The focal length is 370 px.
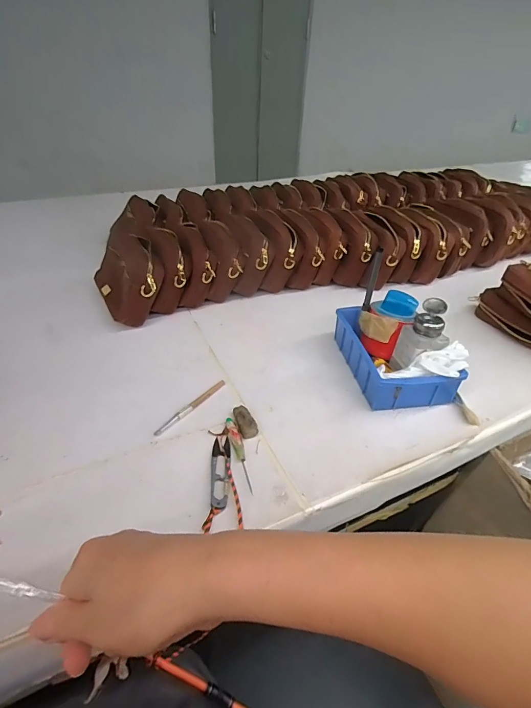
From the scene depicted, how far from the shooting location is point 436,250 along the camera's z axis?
2.658 ft

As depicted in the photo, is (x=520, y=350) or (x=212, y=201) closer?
(x=520, y=350)

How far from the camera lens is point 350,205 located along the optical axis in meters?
1.018

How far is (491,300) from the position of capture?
73.7 cm

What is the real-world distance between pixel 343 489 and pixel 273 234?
51.4 centimetres

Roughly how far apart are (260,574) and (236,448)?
30.2 centimetres

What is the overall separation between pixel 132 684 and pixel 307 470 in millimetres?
348

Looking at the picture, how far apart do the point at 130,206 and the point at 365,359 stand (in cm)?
73.1

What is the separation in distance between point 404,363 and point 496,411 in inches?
5.89

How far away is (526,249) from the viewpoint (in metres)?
0.987

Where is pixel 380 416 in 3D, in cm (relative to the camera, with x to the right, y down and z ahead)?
(16.2, 8.8, 52.9)

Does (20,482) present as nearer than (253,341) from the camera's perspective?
Yes

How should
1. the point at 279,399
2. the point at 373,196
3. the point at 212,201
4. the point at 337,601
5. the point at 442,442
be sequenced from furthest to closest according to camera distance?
the point at 373,196 > the point at 212,201 > the point at 279,399 > the point at 442,442 > the point at 337,601

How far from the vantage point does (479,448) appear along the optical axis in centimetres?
52.7

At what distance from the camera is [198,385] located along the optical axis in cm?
55.7

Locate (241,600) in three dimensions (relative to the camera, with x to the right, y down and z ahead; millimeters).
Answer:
(-11, 111, 169)

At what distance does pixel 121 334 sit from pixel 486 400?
603 mm

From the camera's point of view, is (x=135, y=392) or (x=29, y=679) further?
(x=135, y=392)

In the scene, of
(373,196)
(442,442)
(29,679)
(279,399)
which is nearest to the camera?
(29,679)

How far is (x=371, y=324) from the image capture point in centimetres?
60.9

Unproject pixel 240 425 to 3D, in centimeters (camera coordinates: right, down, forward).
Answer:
(-3.4, 9.5, 49.7)

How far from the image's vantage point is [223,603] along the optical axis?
169 mm

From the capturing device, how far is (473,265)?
941 millimetres
